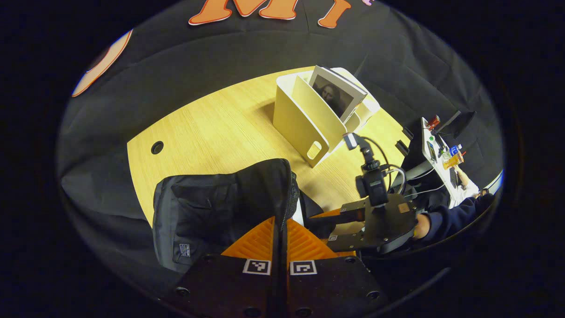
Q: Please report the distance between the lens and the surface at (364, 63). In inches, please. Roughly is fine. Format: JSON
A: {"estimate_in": 33}
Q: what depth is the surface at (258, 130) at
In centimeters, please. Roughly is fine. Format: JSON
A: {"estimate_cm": 49}
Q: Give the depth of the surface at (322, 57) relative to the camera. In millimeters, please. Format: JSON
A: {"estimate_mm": 688}
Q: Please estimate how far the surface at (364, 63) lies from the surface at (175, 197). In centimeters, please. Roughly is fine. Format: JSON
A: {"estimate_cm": 146}
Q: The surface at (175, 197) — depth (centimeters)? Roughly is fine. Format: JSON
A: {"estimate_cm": 28}
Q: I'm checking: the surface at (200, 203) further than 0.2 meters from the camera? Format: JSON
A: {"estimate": true}
